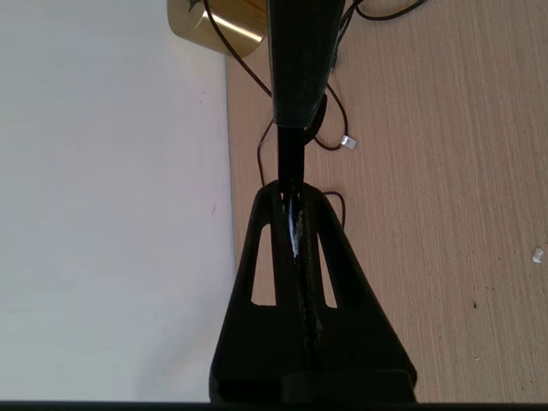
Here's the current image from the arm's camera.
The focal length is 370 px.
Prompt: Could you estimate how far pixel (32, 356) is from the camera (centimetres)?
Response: 37.1 cm

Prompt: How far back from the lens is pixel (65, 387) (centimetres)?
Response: 38.6 cm

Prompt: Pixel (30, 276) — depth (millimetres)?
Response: 382 mm

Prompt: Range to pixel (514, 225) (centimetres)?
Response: 30.9 cm

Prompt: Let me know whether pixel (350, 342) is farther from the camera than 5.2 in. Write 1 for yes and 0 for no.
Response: 0

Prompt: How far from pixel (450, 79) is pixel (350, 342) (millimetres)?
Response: 348 mm

